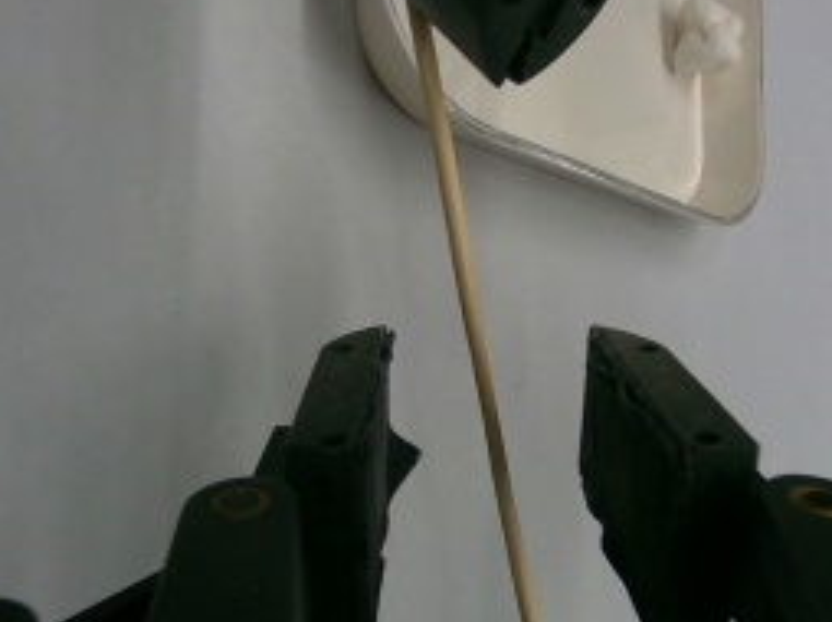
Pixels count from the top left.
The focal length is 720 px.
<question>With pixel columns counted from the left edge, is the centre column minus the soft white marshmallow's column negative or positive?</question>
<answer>negative</answer>
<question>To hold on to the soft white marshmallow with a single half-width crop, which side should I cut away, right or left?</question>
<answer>left</answer>
